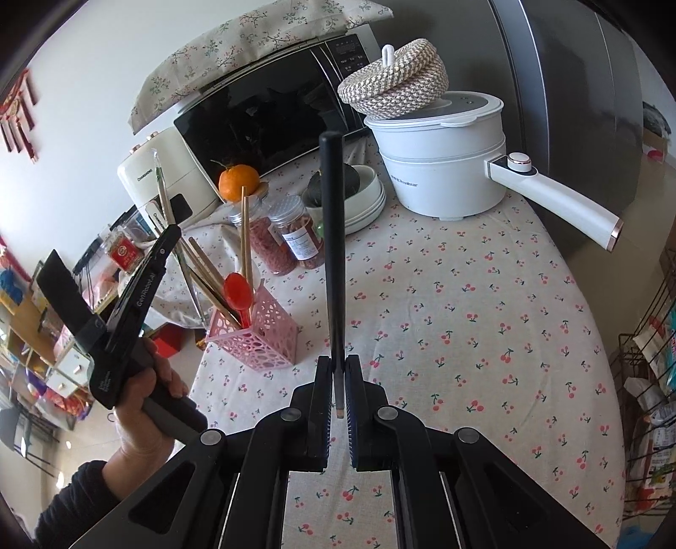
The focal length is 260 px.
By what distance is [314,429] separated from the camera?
0.07m

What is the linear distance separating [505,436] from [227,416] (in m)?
0.34

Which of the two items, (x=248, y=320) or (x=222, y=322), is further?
(x=222, y=322)

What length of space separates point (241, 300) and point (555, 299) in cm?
35.1

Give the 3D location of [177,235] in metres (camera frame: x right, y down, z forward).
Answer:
(-0.162, -0.062, 0.217)

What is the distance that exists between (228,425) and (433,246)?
0.39 m

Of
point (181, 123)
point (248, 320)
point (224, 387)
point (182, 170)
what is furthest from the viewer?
point (182, 170)

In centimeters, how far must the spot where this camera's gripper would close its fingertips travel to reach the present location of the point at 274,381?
23.0

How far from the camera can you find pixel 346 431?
0.823 ft

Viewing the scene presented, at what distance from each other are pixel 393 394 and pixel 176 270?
648 millimetres

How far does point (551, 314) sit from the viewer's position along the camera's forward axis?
9.10 inches

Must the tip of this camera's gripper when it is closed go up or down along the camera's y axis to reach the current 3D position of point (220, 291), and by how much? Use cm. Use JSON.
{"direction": "up", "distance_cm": 4.3}

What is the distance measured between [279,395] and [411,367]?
168 mm

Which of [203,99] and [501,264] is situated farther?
[203,99]

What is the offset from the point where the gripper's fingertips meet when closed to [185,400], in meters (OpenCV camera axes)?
(-0.144, 0.059, 0.067)

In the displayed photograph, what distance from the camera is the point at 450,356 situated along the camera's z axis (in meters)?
0.26

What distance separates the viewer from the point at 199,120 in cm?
39.7

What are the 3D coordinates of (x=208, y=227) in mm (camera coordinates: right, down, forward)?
(-337, -177, 591)

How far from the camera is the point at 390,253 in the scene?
1.302 feet

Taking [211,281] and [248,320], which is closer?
[248,320]

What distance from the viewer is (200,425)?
0.662ft

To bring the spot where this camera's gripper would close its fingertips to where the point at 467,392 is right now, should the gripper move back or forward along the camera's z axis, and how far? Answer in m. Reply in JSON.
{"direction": "forward", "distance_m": 0.099}

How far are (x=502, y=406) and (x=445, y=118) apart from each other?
33.4 centimetres

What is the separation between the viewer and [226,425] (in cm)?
30.5

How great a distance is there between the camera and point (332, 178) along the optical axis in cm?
6.1

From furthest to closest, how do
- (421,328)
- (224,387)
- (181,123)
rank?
(181,123) → (224,387) → (421,328)

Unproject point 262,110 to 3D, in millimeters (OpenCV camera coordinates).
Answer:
(-165, -396, 431)
